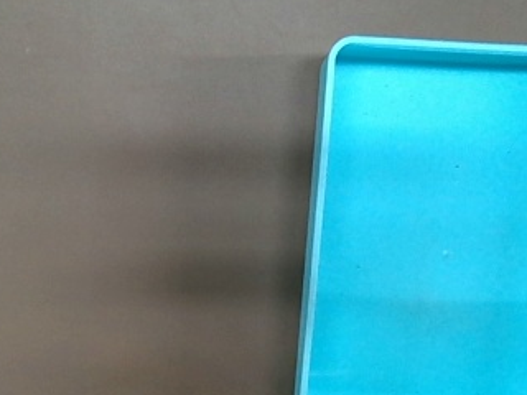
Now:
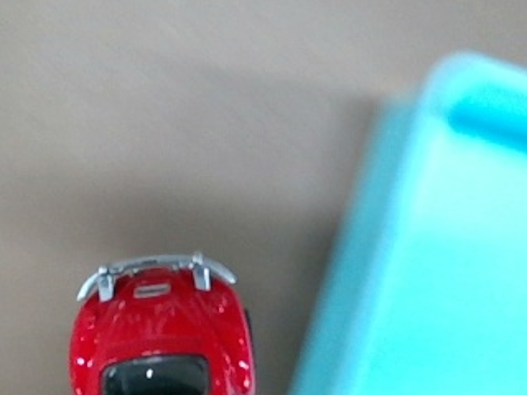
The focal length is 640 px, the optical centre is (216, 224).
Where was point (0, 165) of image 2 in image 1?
[94, 152]
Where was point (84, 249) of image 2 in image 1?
[159, 197]
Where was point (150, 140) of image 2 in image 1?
[188, 116]
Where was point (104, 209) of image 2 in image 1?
[167, 168]
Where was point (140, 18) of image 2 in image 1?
[167, 37]
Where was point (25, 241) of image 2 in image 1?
[119, 199]
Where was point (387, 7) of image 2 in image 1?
out of view
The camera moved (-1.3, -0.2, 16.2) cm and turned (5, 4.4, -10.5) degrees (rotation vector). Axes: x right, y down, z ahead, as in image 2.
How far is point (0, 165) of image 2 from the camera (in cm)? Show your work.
In image 1: (94, 152)
Lens distortion: small
Without the rotation = (94, 152) rotated by (-5, -4.4, 10.5) degrees = (54, 181)
Disparity in x = 54 - 0 = 54 px
Pixels from centre = 54 - 216 = -162 px
Depth = (focal length * move right - pixels from centre * move ahead) / disparity = (640 * (-1.3) - (-162) * 16.2) / 54 = (-832 - (-2624.4)) / 54 = 1792.4 / 54 = 33.2 cm
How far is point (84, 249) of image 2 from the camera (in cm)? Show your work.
In image 1: (159, 197)
Lens distortion: small
Without the rotation = (159, 197) rotated by (-5, -4.4, 10.5) degrees = (110, 238)
Disparity in x = 110 - 84 = 26 px
Pixels from centre = 110 - 216 = -106 px
Depth = (focal length * move right - pixels from centre * move ahead) / disparity = (640 * (-1.3) - (-106) * 16.2) / 26 = (-832 - (-1717.2)) / 26 = 885.2 / 26 = 34.0 cm
